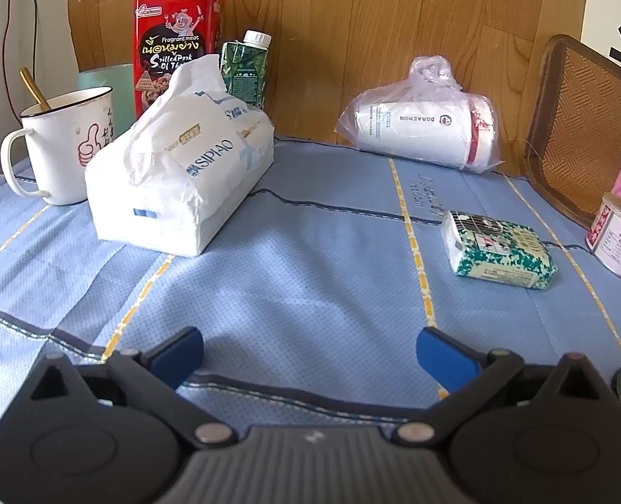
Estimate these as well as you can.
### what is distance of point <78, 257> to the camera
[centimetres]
18.2 centimetres

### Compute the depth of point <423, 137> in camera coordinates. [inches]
13.1 inches

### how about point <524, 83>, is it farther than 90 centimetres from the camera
Nope

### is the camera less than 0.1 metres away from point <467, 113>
Nope

